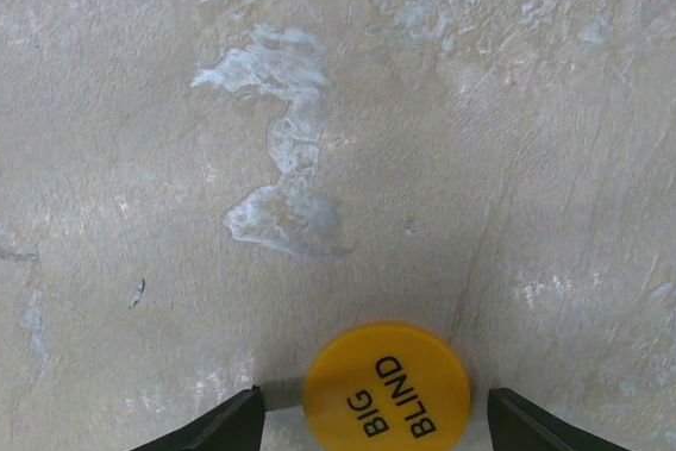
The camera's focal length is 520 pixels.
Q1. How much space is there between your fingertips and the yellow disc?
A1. Close to 0.2 inches.

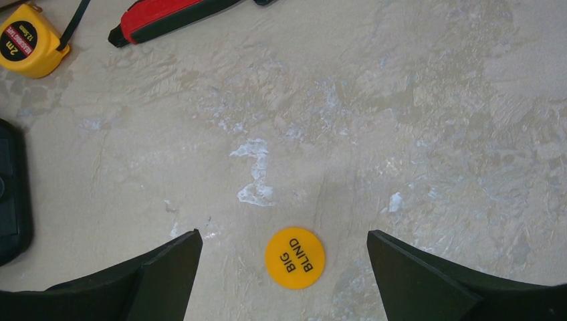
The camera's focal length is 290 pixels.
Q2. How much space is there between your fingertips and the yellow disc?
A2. Close to 3.8 inches.

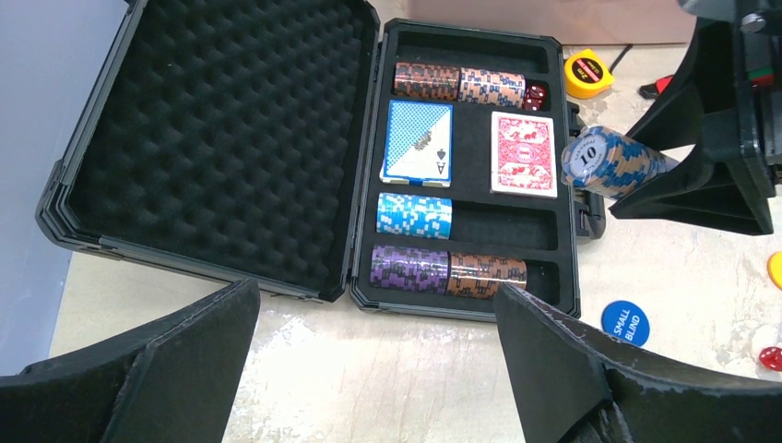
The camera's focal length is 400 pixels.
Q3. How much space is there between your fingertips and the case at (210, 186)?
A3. Close to 8.1 inches.

